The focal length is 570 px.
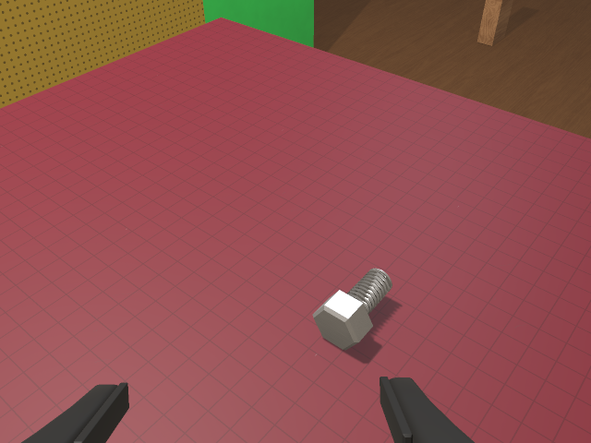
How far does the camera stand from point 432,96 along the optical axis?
0.619 metres

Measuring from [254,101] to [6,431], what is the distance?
1.315 feet

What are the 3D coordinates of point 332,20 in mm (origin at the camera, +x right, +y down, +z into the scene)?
(160, -857, 2412)

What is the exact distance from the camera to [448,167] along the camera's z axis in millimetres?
517

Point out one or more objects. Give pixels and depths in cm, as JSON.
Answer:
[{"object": "bolt", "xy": [352, 310], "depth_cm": 34.8}]

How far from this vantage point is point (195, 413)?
330 mm

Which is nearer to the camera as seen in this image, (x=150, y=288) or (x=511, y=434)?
(x=511, y=434)

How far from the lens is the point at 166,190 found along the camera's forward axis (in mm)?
494

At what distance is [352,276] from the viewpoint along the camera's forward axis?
1.356 feet

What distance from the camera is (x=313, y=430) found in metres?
0.322

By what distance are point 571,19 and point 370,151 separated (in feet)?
7.547

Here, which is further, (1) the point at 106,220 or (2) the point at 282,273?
(1) the point at 106,220

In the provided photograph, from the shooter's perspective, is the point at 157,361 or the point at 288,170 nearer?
the point at 157,361

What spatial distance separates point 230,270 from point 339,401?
13.1cm

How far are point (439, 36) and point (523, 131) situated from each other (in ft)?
6.131

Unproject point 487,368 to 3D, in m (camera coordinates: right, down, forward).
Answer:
(0.119, 0.092, 0.352)

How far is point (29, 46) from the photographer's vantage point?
25.68 inches

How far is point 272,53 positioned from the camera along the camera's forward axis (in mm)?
705
